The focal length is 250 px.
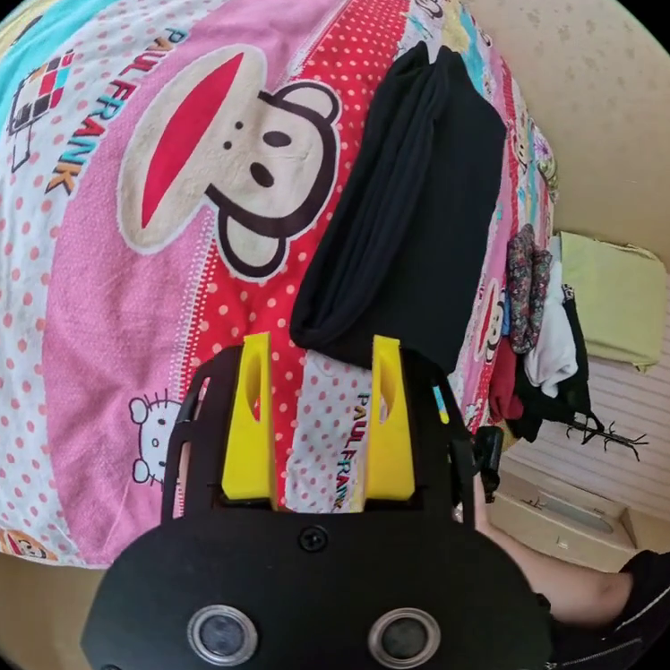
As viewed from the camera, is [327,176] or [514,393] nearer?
[327,176]

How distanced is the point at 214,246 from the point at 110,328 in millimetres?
89

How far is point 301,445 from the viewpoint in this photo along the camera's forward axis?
227 millimetres

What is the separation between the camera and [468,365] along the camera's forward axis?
485mm

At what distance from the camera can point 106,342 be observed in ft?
0.400

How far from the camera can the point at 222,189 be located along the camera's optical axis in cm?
15.0

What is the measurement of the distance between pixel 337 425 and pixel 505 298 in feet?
1.904

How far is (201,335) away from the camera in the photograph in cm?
16.5

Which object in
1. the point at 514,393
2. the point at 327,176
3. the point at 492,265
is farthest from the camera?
the point at 514,393

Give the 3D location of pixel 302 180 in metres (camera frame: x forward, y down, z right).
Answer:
(0.182, -0.125, -0.025)

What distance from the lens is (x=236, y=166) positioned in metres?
0.151

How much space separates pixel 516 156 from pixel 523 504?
6.570 ft

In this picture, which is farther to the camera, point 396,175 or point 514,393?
point 514,393

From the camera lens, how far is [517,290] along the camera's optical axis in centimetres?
52.6

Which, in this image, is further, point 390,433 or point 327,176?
point 327,176

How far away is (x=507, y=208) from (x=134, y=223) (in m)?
0.721

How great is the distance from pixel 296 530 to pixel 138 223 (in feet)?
0.594

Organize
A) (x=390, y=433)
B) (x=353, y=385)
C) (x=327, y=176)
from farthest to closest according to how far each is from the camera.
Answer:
1. (x=353, y=385)
2. (x=327, y=176)
3. (x=390, y=433)

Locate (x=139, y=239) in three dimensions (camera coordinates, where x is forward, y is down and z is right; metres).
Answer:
(0.125, -0.062, -0.124)

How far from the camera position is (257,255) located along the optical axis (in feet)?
0.579

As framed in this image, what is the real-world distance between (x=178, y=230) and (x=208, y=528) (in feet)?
0.547

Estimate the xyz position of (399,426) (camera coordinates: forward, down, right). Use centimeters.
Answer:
(7.9, 3.0, 2.1)

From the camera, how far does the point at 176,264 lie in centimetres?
14.5
